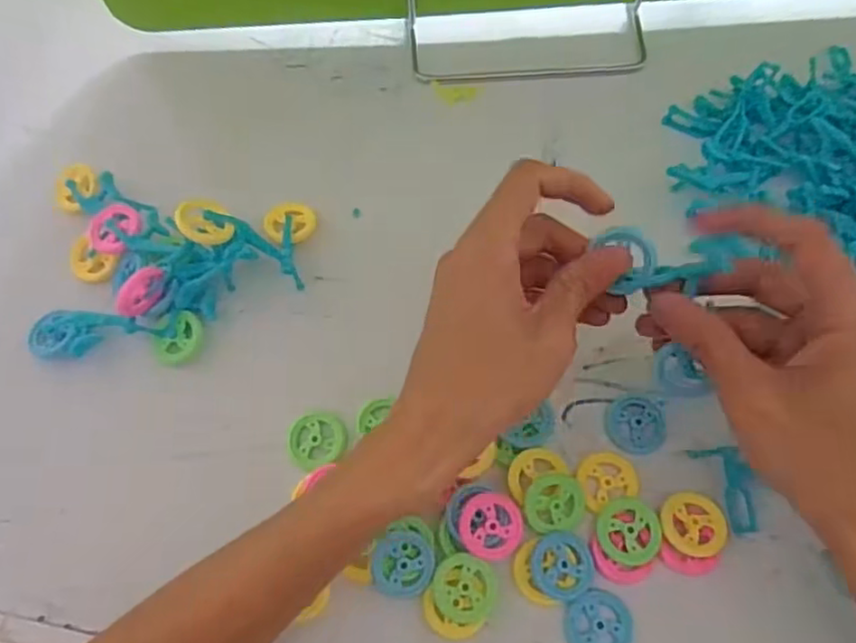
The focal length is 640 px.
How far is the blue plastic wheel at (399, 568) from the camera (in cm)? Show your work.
Opposite edges: (403, 530), (403, 597)
Physical span: about 3.1 cm
Apparent span = 597 - 530 = 67 px
Distance from the camera = focal length * physical span / apparent span = 640 * 3.1 / 67 = 29.6 cm
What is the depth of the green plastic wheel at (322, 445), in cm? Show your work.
Opposite edges: (287, 440), (348, 440)
Physical span: about 3.1 cm
Apparent span = 348 - 287 = 61 px
Distance from the camera = focal length * physical span / apparent span = 640 * 3.1 / 61 = 32.5 cm
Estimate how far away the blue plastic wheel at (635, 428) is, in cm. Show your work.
Opposite edges: (603, 424), (666, 424)
Physical span: about 3.2 cm
Apparent span = 666 - 603 = 63 px
Distance from the camera = focal length * physical span / apparent span = 640 * 3.2 / 63 = 32.5 cm
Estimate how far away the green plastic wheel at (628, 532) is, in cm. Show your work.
Opposite edges: (628, 497), (628, 566)
Physical span: about 3.3 cm
Apparent span = 566 - 497 = 69 px
Distance from the camera = focal length * physical span / apparent span = 640 * 3.3 / 69 = 30.6 cm
